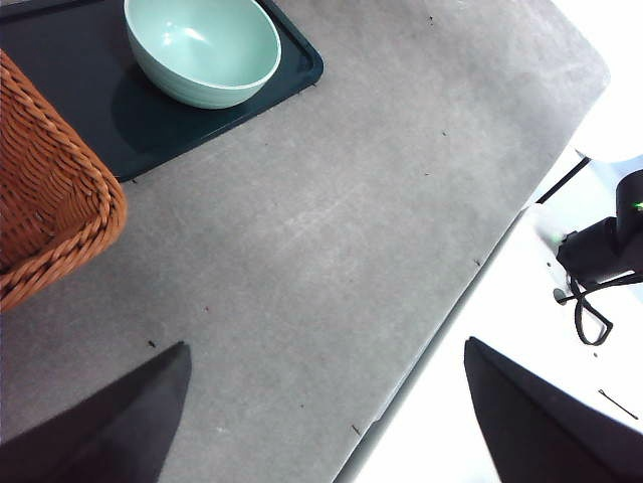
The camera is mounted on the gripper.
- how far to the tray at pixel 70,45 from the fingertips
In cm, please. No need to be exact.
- About 37 centimetres
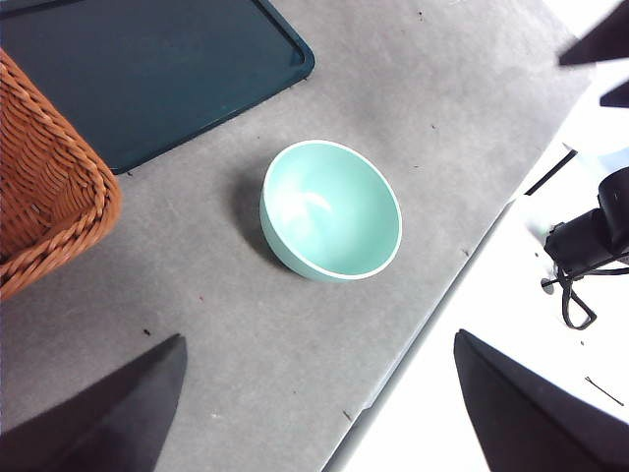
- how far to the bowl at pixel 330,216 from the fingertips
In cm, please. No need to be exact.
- About 29 centimetres
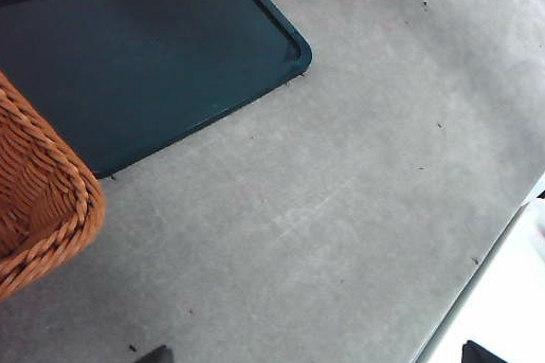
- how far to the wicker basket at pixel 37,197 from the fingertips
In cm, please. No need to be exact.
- About 23 centimetres
